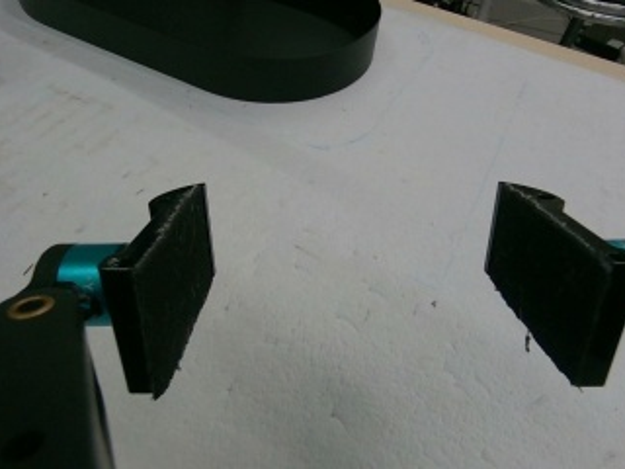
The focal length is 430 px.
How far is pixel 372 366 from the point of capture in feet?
0.526

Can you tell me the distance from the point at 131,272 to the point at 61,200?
0.524ft

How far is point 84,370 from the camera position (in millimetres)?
58

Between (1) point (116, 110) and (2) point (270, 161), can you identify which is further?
(1) point (116, 110)

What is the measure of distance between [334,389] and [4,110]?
0.242 metres

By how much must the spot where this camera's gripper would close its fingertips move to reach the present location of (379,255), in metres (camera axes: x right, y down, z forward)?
(0.021, 0.003, 0.082)

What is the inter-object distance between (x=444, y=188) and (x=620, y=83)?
0.196 meters

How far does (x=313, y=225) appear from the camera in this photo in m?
0.203

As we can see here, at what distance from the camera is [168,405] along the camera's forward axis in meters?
0.147

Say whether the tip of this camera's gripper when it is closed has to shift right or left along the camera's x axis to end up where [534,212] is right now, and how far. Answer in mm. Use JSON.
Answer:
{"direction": "right", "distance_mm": 39}

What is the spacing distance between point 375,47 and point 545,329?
0.278 metres

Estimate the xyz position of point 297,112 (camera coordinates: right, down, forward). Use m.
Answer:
(-0.009, -0.074, 0.259)

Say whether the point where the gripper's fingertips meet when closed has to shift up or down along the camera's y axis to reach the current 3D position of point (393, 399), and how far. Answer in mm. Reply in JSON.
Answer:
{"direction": "down", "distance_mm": 53}

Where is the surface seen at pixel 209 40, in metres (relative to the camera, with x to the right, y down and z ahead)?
(-0.074, -0.141, 0.308)

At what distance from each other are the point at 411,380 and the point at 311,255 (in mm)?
67

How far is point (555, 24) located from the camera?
6.019ft

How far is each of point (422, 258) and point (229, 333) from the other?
0.301 ft

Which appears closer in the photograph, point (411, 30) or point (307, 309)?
point (307, 309)

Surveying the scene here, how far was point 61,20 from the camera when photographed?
0.293 meters

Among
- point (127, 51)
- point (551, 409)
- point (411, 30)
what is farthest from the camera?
point (411, 30)

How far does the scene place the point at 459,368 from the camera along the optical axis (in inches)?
6.38

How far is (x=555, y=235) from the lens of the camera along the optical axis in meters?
0.085

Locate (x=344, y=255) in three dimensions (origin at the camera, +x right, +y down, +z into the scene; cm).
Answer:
(1.5, 0.9, 19.3)

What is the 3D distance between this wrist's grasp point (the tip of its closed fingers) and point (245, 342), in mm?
72

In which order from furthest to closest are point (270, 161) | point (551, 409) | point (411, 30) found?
point (411, 30) → point (270, 161) → point (551, 409)

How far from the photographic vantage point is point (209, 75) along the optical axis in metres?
0.258

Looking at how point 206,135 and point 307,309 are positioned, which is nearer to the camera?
point 307,309
